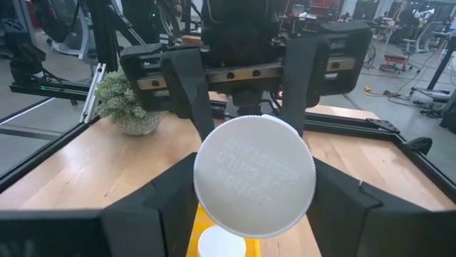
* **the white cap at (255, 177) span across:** 44 millimetres
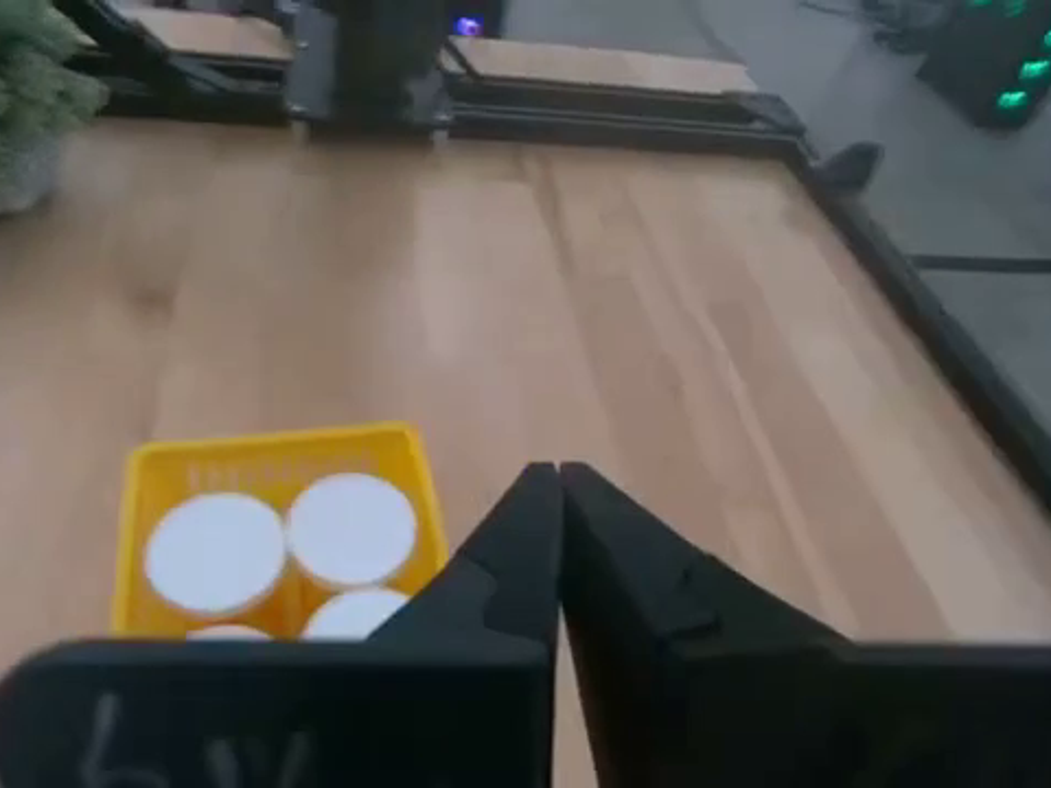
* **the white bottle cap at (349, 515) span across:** 44 millimetres
